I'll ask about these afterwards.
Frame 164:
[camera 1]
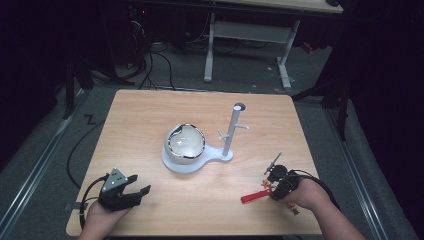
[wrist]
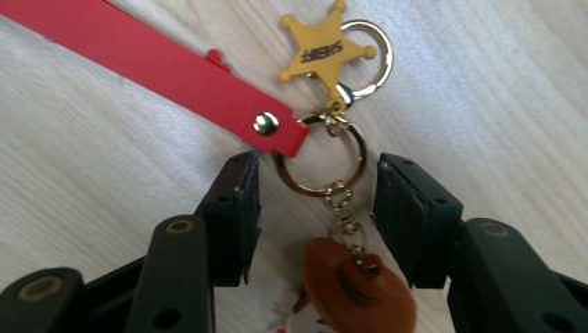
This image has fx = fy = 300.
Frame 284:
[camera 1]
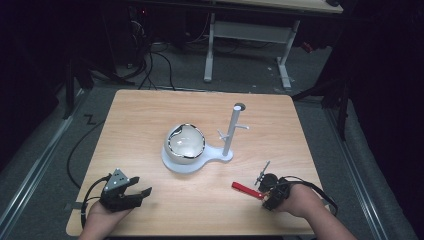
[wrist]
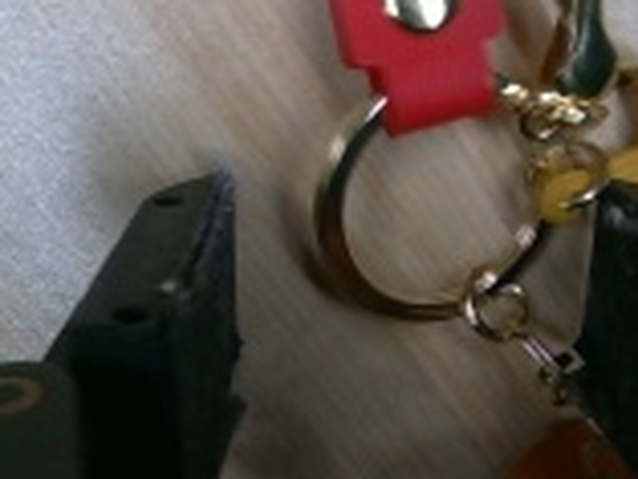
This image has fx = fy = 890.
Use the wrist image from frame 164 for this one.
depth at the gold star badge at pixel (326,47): 9.3 cm
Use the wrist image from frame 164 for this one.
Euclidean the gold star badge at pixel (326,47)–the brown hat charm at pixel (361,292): 7.2 cm
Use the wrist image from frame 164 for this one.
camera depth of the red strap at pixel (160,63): 9.0 cm
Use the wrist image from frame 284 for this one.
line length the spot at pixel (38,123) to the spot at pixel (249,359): 3.8 cm
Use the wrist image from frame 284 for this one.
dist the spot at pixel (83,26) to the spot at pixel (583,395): 6.8 cm
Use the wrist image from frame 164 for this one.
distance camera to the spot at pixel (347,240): 11.6 cm
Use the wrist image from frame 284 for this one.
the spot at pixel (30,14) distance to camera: 9.8 cm
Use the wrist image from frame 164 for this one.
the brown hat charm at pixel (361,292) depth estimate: 8.2 cm
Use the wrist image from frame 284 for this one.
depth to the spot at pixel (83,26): 9.8 cm
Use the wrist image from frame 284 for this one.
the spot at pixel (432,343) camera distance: 11.2 cm
